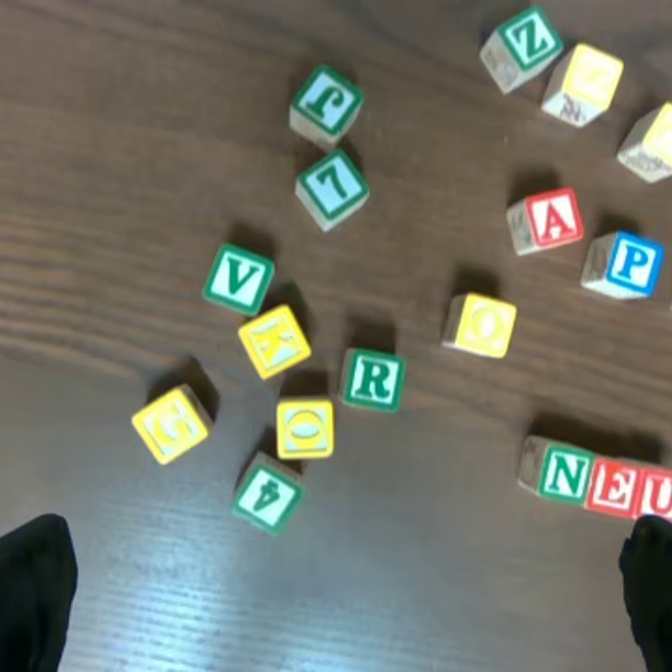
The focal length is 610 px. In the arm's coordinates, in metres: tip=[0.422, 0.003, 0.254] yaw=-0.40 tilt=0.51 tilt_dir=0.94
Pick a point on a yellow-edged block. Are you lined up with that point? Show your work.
Yellow-edged block: pixel (172, 422)
Going straight down, the gripper lands at: (287, 414)
Offset right in the picture ≈ -0.060 m
Offset up in the picture ≈ -0.004 m
Picture right, in the arm's axes = (cos(yaw), sin(yaw)) = (cos(-0.40), sin(-0.40)) = (0.921, -0.389)
Picture up, in the arm's axes = (-sin(yaw), cos(yaw)) = (0.389, 0.921)
Move = offset right × picture right + offset up × picture up = -0.060 × (0.921, -0.389) + (-0.004) × (0.389, 0.921) = (-0.057, 0.020) m
Target = tip + move = (0.422, 0.003) + (-0.057, 0.020) = (0.365, 0.023) m
Distance to move = √((-0.057)² + 0.020²) = 0.060 m
Lined up (within 0.02 m)? 0.060 ≥ 0.02, so no
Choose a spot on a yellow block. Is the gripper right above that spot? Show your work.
Yellow block: pixel (271, 335)
Going straight down, the gripper lands at: (287, 414)
Offset right in the picture ≈ -0.009 m
Offset up in the picture ≈ 0.043 m
Picture right, in the arm's axes = (cos(yaw), sin(yaw)) = (cos(-0.40), sin(-0.40)) = (0.921, -0.389)
Picture up, in the arm's axes = (-sin(yaw), cos(yaw)) = (0.389, 0.921)
Move = offset right × picture right + offset up × picture up = -0.009 × (0.921, -0.389) + 0.043 × (0.389, 0.921) = (0.008, 0.043) m
Target = tip + move = (0.422, 0.003) + (0.008, 0.043) = (0.430, 0.046) m
Distance to move = √(0.008² + 0.043²) = 0.044 m
Lined up (within 0.02 m)? 0.044 ≥ 0.02, so no
